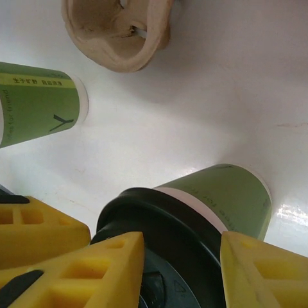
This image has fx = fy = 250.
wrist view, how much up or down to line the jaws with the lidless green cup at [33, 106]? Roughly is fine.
Up: 9 millimetres
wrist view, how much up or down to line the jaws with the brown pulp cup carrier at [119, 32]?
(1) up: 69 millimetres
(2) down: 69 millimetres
1
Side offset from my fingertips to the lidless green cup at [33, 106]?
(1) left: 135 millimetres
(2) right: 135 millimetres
1
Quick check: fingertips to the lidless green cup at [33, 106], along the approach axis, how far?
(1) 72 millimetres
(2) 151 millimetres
2
